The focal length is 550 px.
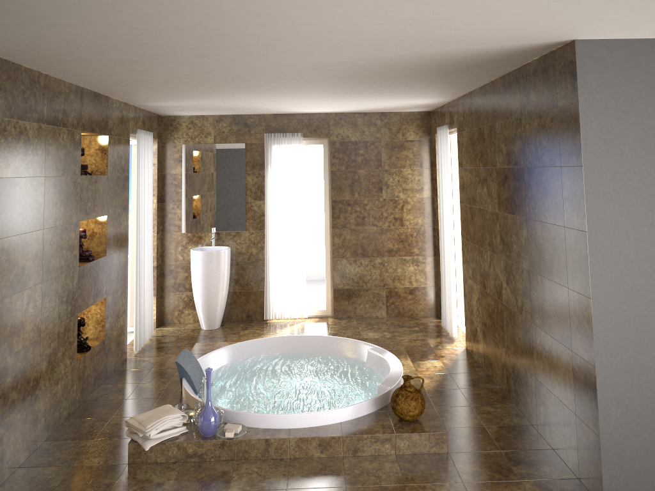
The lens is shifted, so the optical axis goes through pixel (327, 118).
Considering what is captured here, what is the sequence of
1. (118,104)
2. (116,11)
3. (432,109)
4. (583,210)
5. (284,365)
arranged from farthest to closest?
(432,109) > (118,104) > (284,365) > (583,210) > (116,11)

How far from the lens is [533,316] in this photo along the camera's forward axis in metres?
3.79

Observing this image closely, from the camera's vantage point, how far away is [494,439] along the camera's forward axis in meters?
3.64

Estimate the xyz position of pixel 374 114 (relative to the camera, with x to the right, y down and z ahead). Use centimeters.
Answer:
(59, -5, 690)

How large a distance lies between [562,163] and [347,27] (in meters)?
1.59

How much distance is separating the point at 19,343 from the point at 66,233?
88 centimetres

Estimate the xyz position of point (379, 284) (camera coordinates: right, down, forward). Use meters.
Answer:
(0.63, 2.01, 6.71)

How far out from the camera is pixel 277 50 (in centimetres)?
326

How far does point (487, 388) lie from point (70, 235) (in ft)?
11.5

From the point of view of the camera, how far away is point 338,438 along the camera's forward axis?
348 cm

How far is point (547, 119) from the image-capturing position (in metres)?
3.50

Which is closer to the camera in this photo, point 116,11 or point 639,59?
point 116,11

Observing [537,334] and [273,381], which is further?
[273,381]

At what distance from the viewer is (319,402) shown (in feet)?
13.4

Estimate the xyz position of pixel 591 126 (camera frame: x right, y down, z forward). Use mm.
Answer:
(1472, 47, 3076)

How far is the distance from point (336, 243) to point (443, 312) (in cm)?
146

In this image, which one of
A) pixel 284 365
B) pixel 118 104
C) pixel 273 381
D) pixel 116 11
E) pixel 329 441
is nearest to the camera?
pixel 116 11

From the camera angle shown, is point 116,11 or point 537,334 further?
point 537,334

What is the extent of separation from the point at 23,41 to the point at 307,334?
4432 millimetres

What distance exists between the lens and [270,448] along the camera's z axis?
3461mm

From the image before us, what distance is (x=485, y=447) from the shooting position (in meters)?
3.54

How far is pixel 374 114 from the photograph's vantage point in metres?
6.90

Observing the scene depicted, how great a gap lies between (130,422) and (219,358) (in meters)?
1.43
